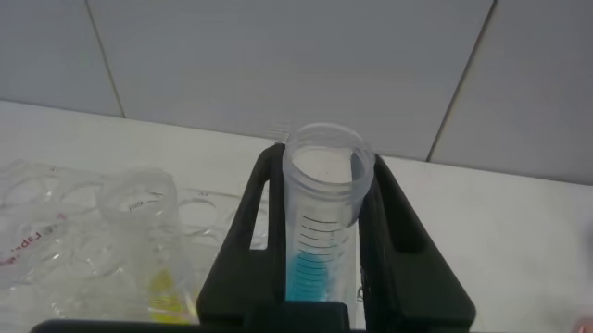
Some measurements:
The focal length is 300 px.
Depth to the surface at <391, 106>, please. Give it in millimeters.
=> 330mm
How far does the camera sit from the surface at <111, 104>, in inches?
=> 15.1in
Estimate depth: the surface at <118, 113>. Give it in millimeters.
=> 388mm
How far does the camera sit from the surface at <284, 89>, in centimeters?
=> 33.6cm
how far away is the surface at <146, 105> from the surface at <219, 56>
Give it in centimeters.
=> 12.3cm
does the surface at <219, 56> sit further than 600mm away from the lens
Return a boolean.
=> false
